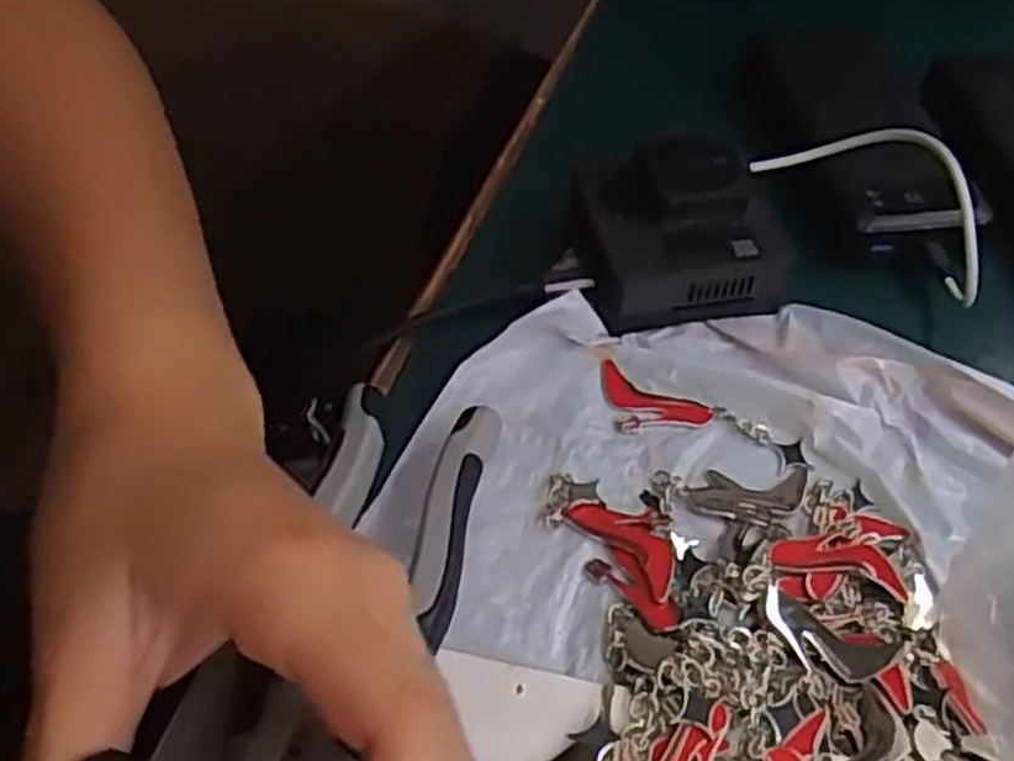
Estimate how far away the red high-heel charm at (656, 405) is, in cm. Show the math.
Endpoints: (600, 366), (713, 419)
Physical size ≈ 4.7 cm
Size in the image = √((713 - 600)² + (419 - 366)²) = 125 px
Focal length ≈ 940 px
Distance from the camera = focal length × physical size / size in the image = 940 × 4.7 / 125 = 35.3 cm
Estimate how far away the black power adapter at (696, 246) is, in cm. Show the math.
Endpoints: (577, 245), (792, 245)
Physical size ≈ 8.7 cm
Size in the image = 792 - 577 = 215 px
Distance from the camera = focal length × physical size / size in the image = 940 × 8.7 / 215 = 38.0 cm
